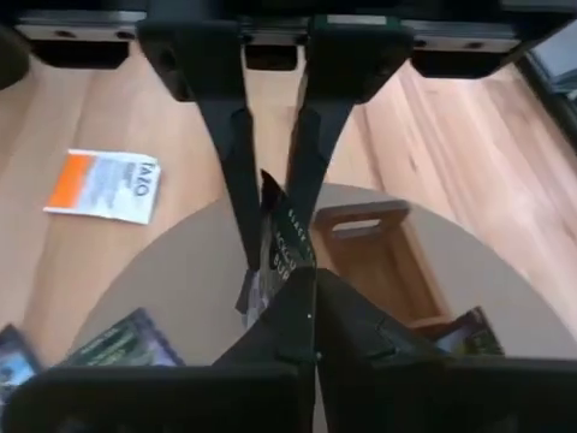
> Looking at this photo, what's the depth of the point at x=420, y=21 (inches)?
4.8
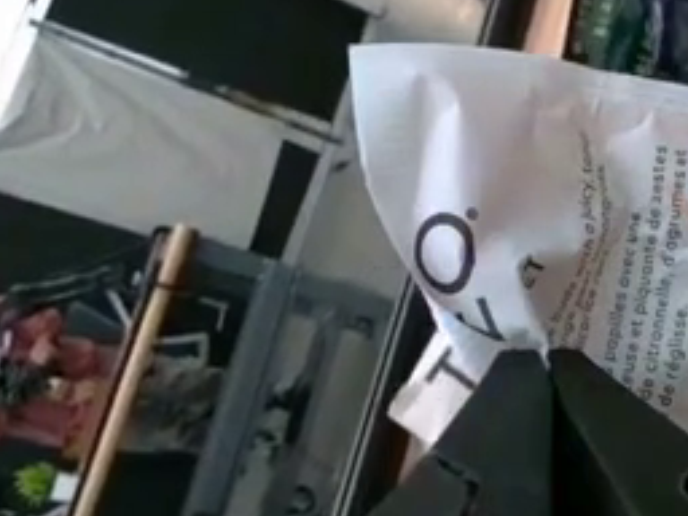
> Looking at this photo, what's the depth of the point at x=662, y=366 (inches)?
4.2
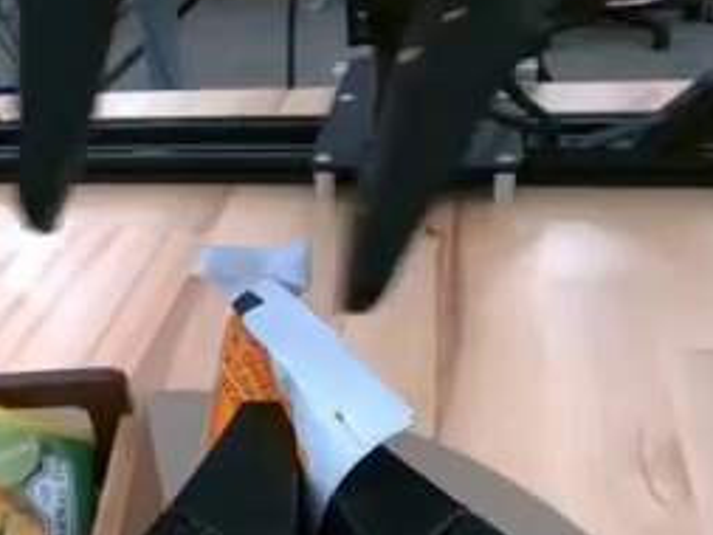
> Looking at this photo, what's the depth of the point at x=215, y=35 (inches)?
133.6
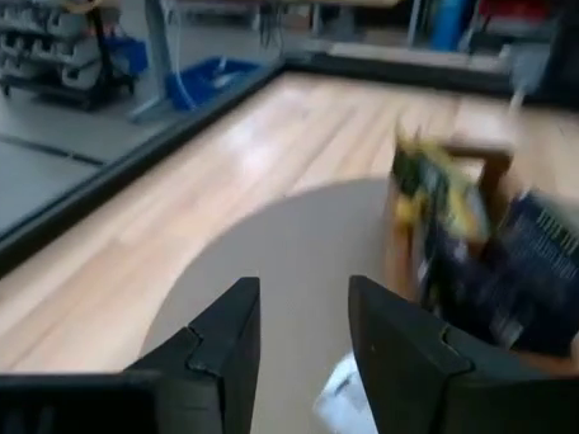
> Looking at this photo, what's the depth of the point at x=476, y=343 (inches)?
2.7
